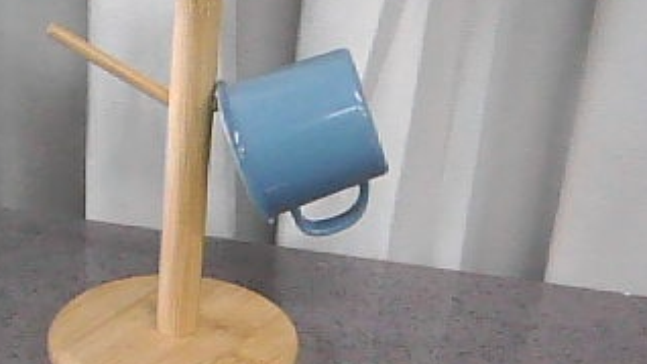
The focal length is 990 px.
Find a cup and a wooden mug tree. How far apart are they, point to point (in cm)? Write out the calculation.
Cup: pixel (298, 123), depth ≈ 46.5 cm
Wooden mug tree: pixel (175, 340), depth ≈ 52.6 cm
Gap across the image ≈ 12.6 cm
Depth gap = 52.6 - 46.5 = 6.1 cm
Straight-line distance = sqrt(gap across the image^2 + depth gap^2) = sqrt(12.6^2 + 6.1^2) = 14.0 cm
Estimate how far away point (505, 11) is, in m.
0.60
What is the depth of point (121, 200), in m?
0.69
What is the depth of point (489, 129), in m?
0.64
